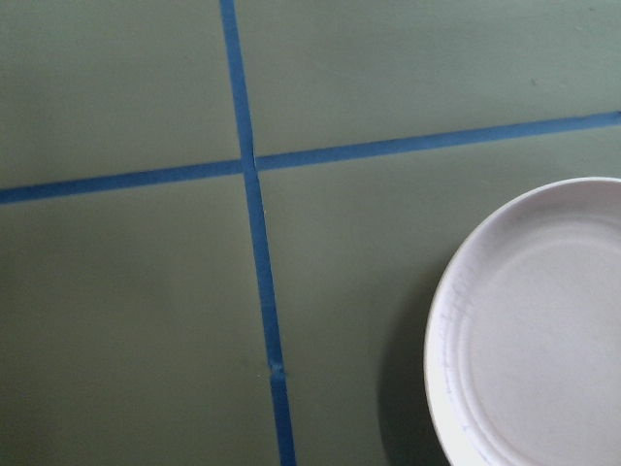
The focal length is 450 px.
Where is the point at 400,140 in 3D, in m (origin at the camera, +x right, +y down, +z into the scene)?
(0.057, -0.060, 0.286)

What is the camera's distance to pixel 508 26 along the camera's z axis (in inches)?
11.92

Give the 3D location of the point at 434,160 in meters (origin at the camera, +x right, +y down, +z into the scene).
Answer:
(0.078, -0.047, 0.285)

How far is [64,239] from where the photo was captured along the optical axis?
270 millimetres

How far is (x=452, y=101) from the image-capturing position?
0.959ft

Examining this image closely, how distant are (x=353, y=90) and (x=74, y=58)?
177 mm

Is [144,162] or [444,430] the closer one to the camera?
[444,430]

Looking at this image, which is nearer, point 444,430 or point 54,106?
point 444,430

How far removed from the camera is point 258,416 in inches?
10.42

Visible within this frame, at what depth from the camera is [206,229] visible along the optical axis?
0.895ft

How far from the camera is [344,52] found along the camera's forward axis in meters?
0.292

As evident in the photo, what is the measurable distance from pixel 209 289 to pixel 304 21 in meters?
0.182

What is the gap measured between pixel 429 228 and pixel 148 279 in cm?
17.4

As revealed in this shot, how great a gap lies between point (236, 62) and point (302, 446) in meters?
0.238

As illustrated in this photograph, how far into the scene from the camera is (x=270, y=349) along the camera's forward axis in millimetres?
268

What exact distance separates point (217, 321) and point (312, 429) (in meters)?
0.085

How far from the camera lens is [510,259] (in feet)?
0.901

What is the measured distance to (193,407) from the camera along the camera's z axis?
26.4cm

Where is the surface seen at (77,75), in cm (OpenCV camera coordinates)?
(-14.6, -10.0, 28.1)

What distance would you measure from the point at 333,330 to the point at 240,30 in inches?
7.81
